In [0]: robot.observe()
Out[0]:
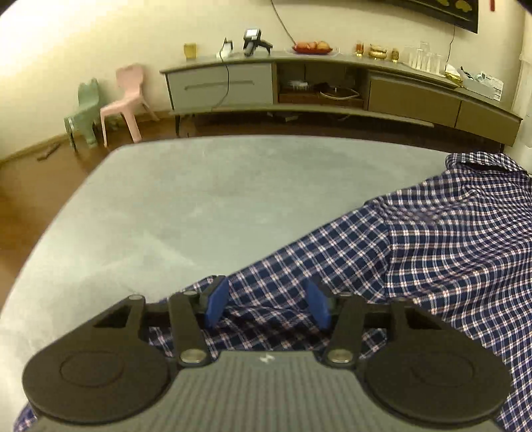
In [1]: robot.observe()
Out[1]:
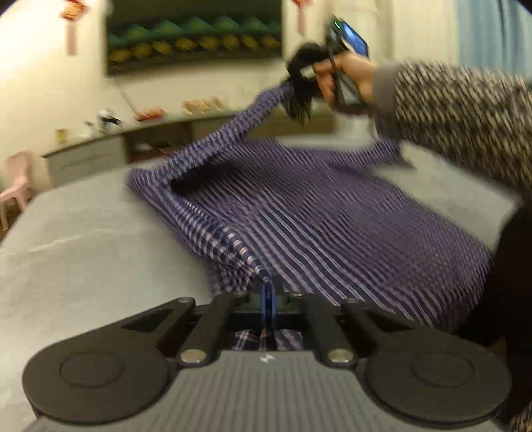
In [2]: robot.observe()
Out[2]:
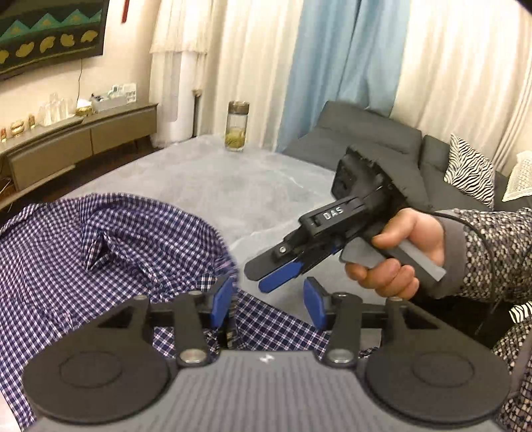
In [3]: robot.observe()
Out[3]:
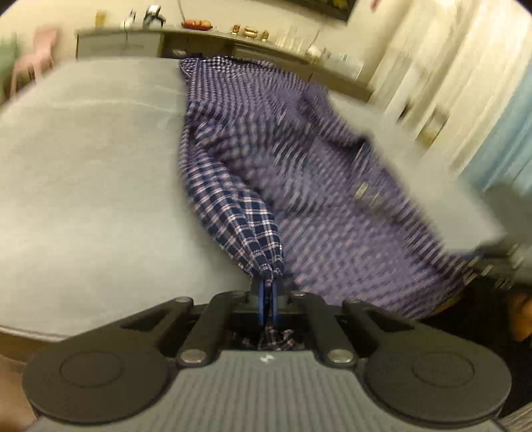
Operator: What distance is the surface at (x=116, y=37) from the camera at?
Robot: ~1.08 metres
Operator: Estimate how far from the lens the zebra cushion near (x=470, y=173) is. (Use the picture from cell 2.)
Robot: ~1.06 metres
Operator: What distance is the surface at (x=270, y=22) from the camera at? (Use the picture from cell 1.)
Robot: ~1.57 metres
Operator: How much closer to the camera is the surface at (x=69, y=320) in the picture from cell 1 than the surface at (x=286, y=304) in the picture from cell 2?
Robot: 0.15 metres
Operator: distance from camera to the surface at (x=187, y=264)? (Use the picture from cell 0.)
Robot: ~0.24 metres
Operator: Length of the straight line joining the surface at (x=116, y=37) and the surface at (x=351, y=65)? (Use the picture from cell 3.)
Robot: ~1.99 metres
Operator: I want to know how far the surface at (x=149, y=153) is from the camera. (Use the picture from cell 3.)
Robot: ~0.26 metres
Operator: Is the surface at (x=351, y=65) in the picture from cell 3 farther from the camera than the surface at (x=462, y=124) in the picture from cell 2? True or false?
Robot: True
